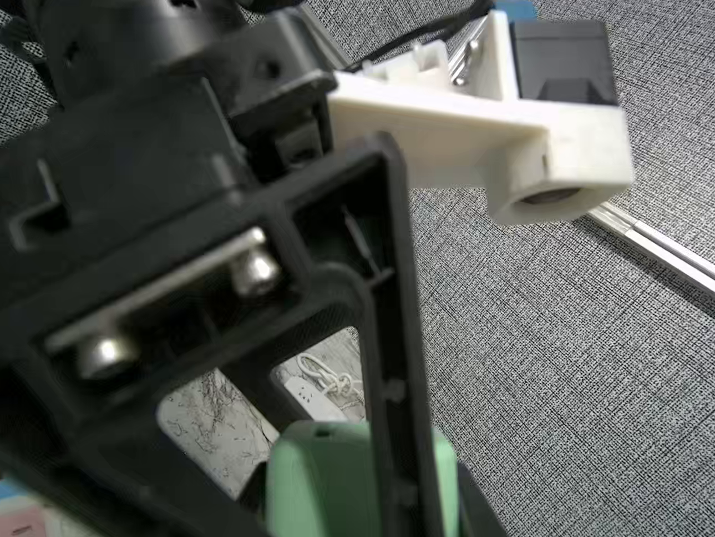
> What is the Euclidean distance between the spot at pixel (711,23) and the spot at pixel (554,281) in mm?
455 millimetres
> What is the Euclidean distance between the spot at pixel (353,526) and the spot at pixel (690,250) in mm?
690 millimetres
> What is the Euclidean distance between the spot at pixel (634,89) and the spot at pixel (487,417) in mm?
592 millimetres
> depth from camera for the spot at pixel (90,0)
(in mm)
92 millimetres
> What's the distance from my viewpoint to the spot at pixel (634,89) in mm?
634 millimetres
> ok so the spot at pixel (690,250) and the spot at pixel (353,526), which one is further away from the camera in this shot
the spot at pixel (690,250)
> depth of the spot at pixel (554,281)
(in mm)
644 millimetres
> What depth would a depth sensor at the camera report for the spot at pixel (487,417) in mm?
657 millimetres
